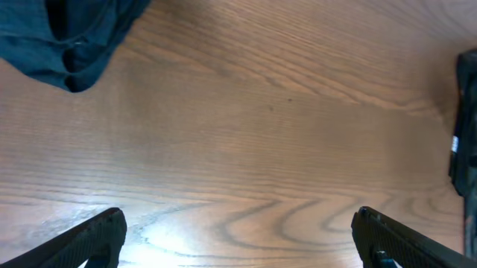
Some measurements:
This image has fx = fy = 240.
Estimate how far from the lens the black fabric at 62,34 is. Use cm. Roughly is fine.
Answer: About 21 cm.
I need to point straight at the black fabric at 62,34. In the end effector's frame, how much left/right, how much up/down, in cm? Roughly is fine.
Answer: Left 16 cm, up 6 cm.
